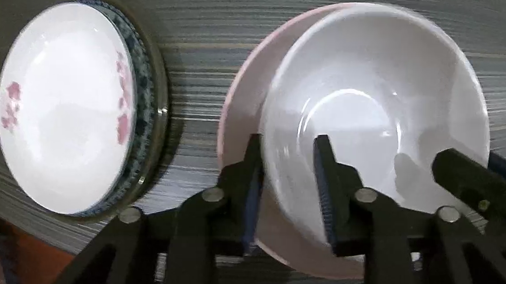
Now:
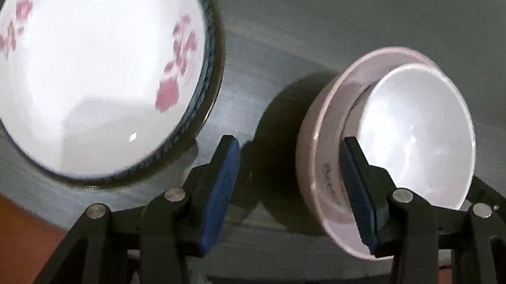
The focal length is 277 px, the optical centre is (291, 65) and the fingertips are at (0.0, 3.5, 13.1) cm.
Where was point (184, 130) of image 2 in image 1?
[141, 156]
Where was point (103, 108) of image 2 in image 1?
[84, 152]
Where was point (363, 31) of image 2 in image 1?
out of view
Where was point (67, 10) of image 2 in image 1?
[43, 80]
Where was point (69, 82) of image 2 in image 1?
[58, 137]
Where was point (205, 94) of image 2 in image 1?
[154, 119]
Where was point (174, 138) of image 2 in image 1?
[131, 166]
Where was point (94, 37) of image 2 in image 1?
[65, 95]
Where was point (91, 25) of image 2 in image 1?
[61, 86]
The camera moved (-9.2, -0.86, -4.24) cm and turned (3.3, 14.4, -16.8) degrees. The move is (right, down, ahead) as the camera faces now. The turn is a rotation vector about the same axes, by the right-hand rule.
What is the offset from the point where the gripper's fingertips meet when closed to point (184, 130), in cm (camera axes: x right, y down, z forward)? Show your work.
In image 1: (141, 156)
Lens distortion: too large to triangulate
Depth by eye ≈ 18.0 cm
Right of the camera ≈ -7.6 cm
Down from the camera ≈ 4.6 cm
From the fingertips = (right, down, depth) - fingertips = (-7.6, 4.6, 18.0) - (0.0, 3.5, 13.1) = (-7.6, 1.1, 4.9) cm
Would the fingertips close on that exact spot? no
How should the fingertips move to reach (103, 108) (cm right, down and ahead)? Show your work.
In image 1: (84, 152)
Lens distortion: too large to triangulate
Depth by eye ≈ 16.4 cm
Right of the camera ≈ -13.6 cm
Down from the camera ≈ 3.1 cm
From the fingertips = (right, down, depth) - fingertips = (-13.6, 3.1, 16.4) - (0.0, 3.5, 13.1) = (-13.6, -0.4, 3.3) cm
Would the fingertips close on that exact spot? no
